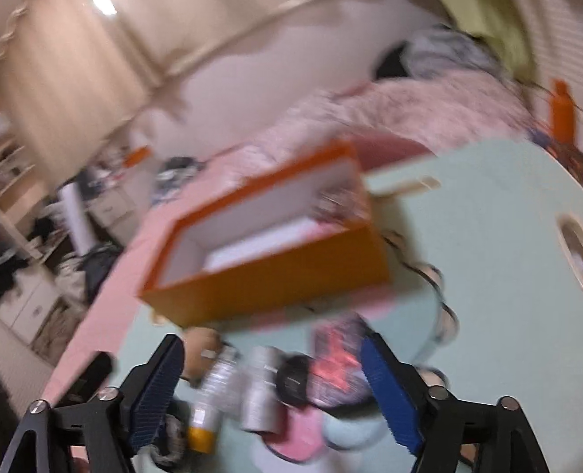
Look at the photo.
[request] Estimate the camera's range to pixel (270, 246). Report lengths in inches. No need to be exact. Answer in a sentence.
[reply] In this image, the depth of pixel (270, 246) is roughly 13 in.
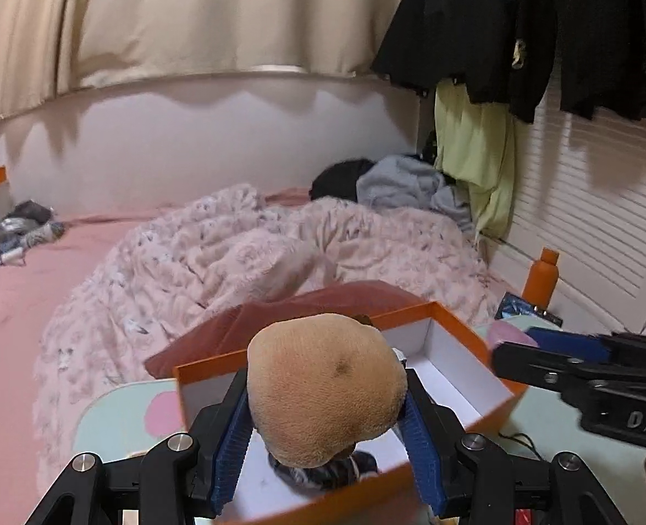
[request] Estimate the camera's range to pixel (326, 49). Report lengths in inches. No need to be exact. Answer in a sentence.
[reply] In this image, the depth of pixel (326, 49) is roughly 44 in.
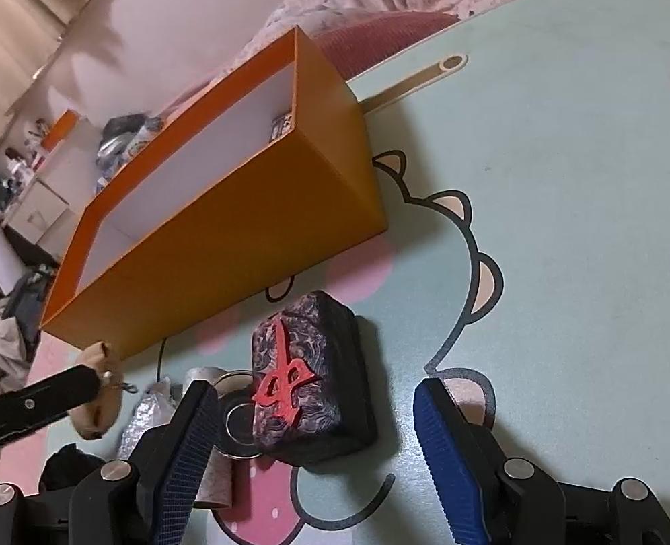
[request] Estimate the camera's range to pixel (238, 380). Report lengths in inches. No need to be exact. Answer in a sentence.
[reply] In this image, the depth of pixel (238, 380) is roughly 7 in.
